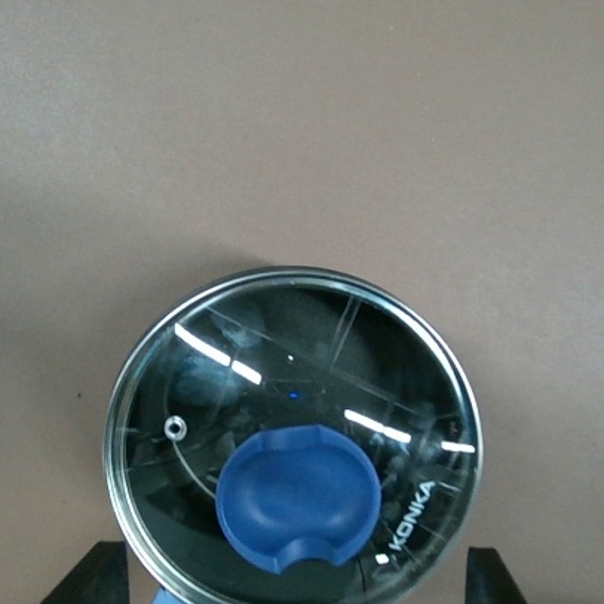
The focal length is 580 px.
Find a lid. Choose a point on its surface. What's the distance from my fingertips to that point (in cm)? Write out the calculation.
Where the fingertips would meet: pixel (298, 580), depth: about 16.4 cm
Lid: pixel (294, 431), depth: about 21.1 cm
Ahead = object depth - fingertip depth = 21.1 - 16.4 = 4.7 cm
Right of the fingertips: about -0.4 cm
Down from the fingertips: about -3.7 cm
Straight-line distance = sqrt(ahead^2 + right^2 + down^2) = sqrt(4.7^2 + (-0.4)^2 + (-3.7)^2) = 6.0 cm
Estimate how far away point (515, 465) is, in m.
0.359
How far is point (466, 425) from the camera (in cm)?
27.0
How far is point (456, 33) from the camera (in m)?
0.318
